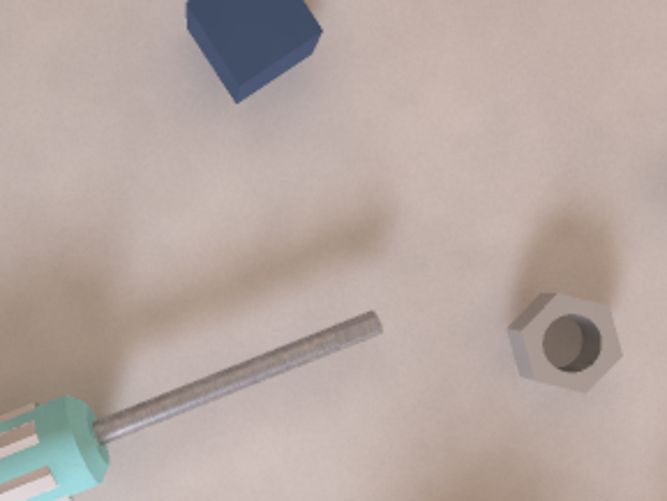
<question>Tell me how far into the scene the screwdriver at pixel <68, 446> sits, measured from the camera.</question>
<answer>185 millimeters.</answer>
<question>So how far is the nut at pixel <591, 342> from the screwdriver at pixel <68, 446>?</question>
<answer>115 millimeters.</answer>
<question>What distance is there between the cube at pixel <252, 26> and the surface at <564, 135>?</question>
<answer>75 millimeters.</answer>
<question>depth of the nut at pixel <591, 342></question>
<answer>216 millimeters.</answer>
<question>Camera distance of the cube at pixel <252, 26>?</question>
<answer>194 millimeters.</answer>
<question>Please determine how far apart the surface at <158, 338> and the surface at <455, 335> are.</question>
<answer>67 millimeters.</answer>
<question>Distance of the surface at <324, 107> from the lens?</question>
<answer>215 millimeters.</answer>
